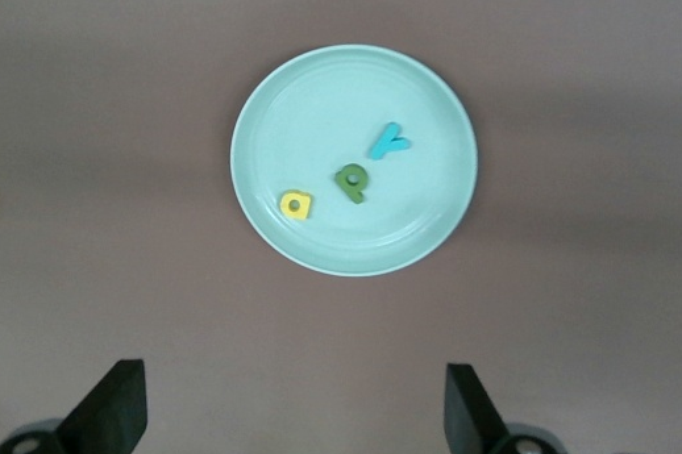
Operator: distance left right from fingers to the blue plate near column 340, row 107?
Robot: 1.9 cm to the right
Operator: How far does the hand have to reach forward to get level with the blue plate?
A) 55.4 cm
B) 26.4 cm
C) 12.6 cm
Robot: B
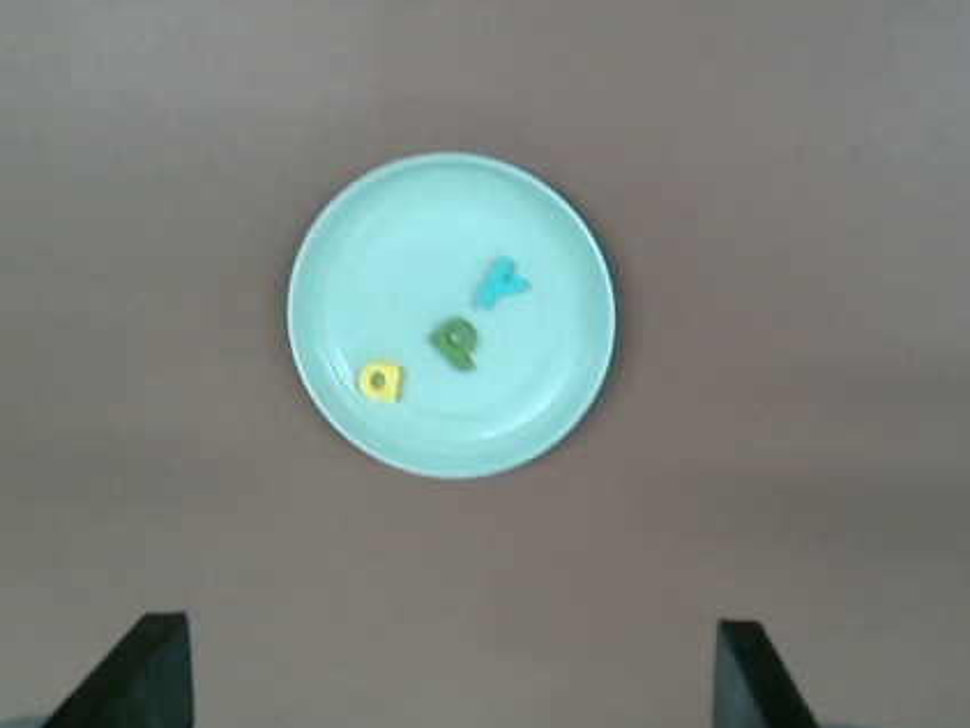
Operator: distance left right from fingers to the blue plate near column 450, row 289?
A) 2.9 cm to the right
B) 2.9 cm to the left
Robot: B
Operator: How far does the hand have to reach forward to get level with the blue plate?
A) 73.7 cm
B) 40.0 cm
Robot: B
